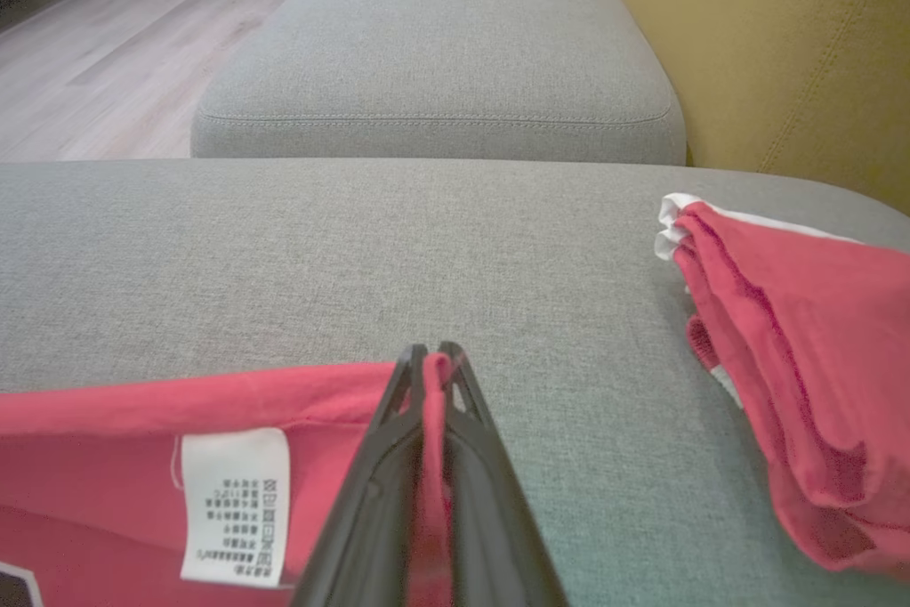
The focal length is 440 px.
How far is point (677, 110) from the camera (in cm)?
45.0
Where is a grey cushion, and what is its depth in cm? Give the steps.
Position in the image: (412, 60)
Edges: (231, 59), (659, 65)
Apparent size = sqrt((659 - 231)^2 + (65 - 59)^2) = 428 px
True size ≈ 49.3 cm
Depth = focal length * true size / apparent size = 440 * 49.3 / 428 = 50.7 cm
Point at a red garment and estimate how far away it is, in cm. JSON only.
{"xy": [842, 325], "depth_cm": 14.6}
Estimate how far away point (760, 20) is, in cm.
38.3
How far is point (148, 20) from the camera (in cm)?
177.3
